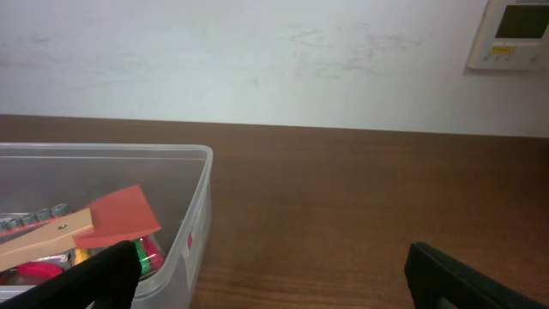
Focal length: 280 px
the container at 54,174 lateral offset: left: 10 in
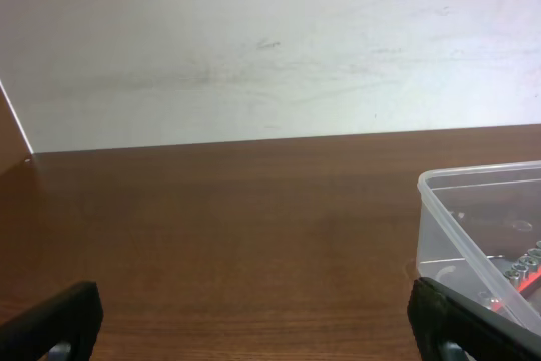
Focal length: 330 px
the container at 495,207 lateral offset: right: 8 in
